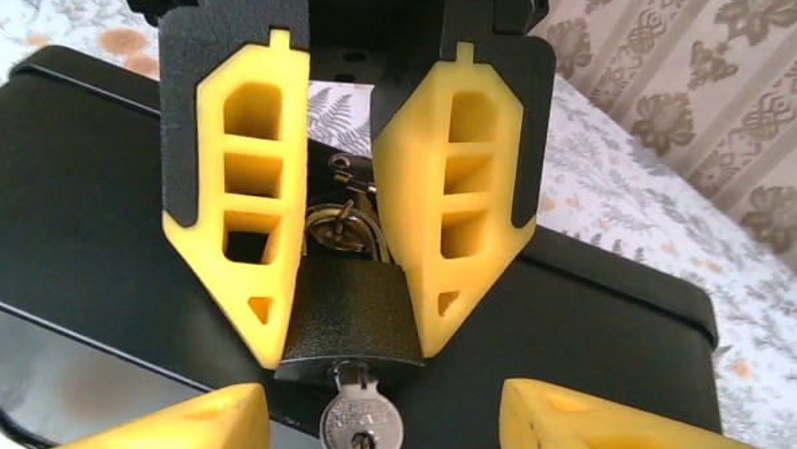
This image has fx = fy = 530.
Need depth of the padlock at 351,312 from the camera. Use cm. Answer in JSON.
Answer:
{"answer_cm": 11.2}
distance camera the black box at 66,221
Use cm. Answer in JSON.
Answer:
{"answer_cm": 13.5}
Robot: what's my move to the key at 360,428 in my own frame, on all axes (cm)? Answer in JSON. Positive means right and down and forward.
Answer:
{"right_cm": -0.5, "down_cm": 1.1, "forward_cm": 0.5}
